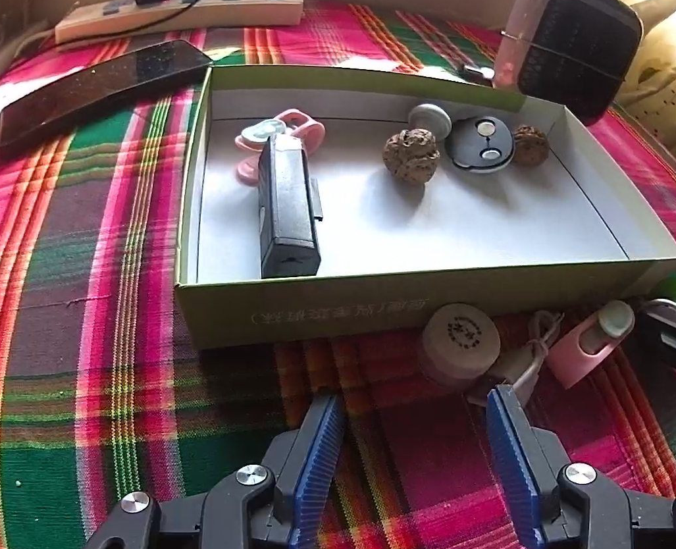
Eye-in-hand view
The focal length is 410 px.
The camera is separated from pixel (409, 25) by 41.4 centimetres.
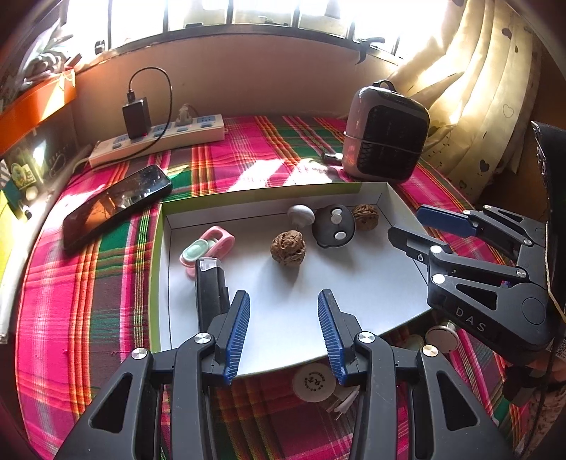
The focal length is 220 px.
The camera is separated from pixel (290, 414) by 11.1 centimetres.
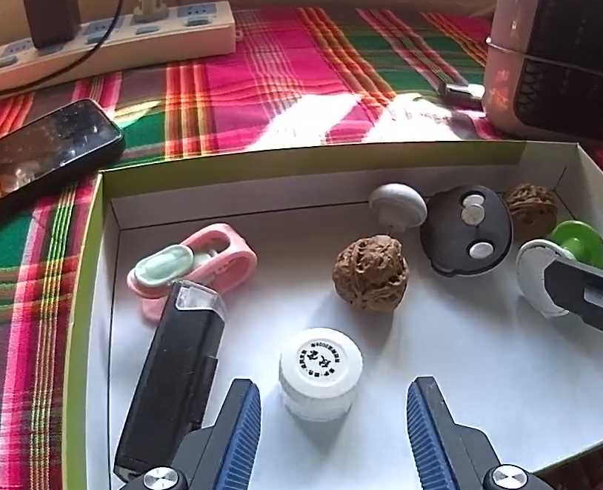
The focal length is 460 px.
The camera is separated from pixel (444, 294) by 18.4 centimetres.
